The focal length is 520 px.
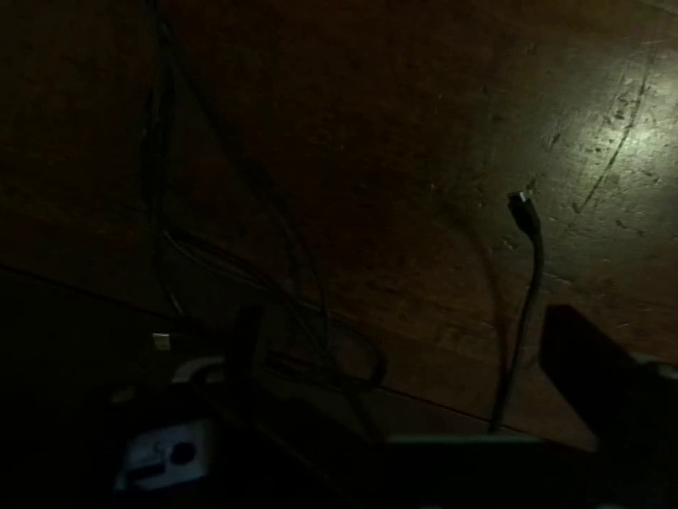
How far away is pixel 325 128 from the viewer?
0.319m

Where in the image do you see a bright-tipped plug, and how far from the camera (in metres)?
(520, 211), 0.328 metres

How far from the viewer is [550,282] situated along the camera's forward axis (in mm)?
335

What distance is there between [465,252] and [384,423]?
12.7cm

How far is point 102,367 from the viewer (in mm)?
348

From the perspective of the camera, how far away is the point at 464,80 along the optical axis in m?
0.315

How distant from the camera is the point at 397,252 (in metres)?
0.332

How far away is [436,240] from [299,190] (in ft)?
0.300

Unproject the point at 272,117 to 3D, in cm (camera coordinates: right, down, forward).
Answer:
(-4.1, -8.4, 31.8)

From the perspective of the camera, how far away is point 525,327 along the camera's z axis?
337 mm

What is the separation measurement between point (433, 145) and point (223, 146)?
0.427 ft

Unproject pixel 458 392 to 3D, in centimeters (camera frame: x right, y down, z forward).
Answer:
(7.8, 9.1, 34.8)

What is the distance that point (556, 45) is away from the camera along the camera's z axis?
312 millimetres

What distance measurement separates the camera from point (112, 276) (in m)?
0.336

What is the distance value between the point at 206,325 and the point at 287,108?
0.493 ft
